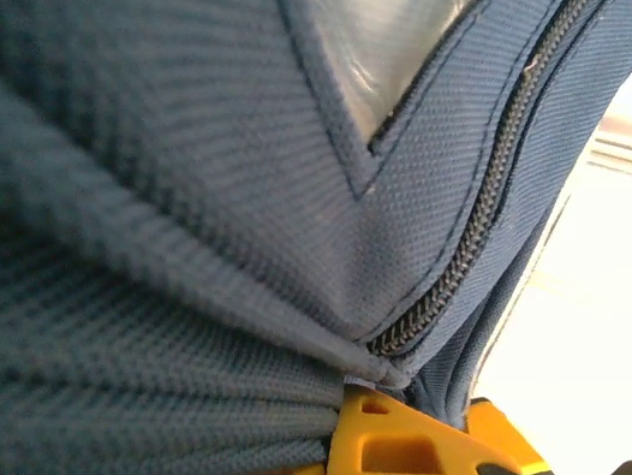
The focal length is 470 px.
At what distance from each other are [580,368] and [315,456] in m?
0.755

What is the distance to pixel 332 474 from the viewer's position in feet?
0.202

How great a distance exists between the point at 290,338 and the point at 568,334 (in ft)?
2.509

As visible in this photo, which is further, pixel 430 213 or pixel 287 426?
pixel 430 213

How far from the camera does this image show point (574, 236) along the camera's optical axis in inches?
29.72

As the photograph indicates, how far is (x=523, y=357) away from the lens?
72.4 centimetres

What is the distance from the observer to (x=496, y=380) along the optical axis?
72.7 centimetres

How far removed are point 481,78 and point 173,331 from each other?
0.227 ft

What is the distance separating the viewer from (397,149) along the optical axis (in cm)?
7.7

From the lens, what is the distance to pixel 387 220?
8.1cm

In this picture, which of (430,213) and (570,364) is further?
(570,364)

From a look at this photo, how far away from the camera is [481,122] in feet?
0.298

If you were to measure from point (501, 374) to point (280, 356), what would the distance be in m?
0.748

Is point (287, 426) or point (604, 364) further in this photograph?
point (604, 364)

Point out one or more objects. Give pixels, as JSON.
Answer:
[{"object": "dark zipper", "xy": [493, 194]}]

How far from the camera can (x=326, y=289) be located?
73mm

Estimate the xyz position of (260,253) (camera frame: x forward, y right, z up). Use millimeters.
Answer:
(61, -7, -2)

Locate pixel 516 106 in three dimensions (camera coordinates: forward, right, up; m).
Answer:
(0.097, 0.042, 0.027)
